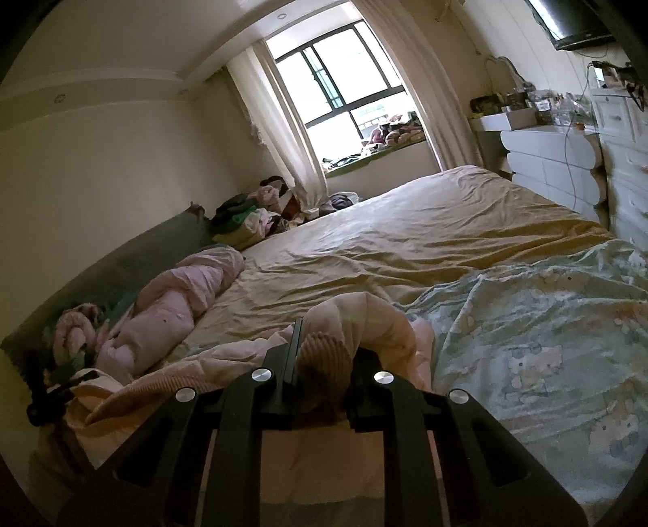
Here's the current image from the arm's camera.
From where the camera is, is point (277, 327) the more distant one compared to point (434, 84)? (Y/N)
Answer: N
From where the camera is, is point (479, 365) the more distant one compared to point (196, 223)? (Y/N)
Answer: N
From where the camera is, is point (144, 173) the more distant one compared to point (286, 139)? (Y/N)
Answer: N
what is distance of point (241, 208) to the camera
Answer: 2.19 meters
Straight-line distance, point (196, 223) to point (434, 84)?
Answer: 2.84 meters
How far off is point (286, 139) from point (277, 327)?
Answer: 2.45 meters
